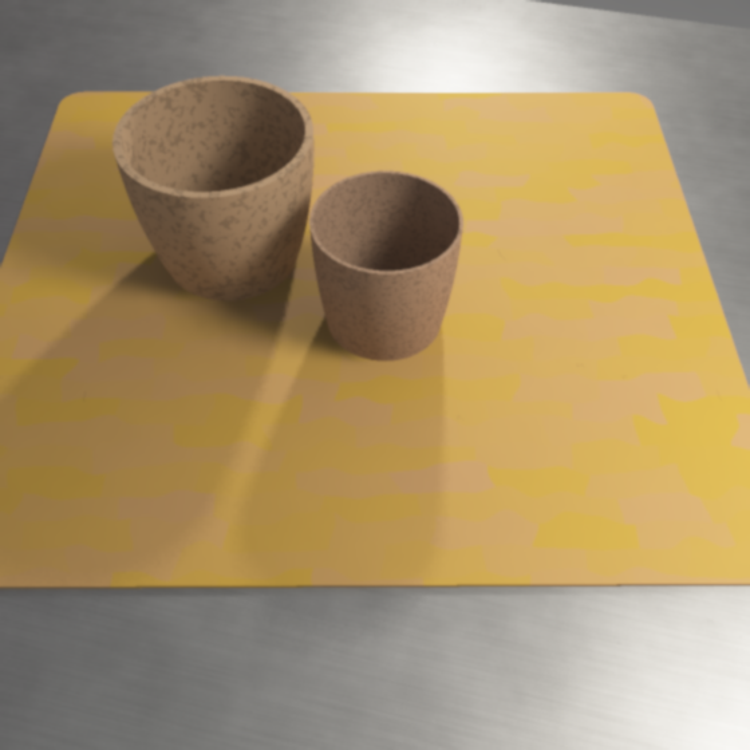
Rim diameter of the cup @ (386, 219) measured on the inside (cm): 8.0
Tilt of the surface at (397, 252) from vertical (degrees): 7
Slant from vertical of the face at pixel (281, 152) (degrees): 8
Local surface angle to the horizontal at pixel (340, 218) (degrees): 87
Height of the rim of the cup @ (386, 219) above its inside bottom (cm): 7.7
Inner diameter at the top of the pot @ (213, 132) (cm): 10.5
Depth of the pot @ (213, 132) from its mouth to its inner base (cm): 9.2
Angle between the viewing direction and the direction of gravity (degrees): 39
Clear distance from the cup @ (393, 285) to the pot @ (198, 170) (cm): 1.5
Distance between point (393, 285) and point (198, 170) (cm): 19.0
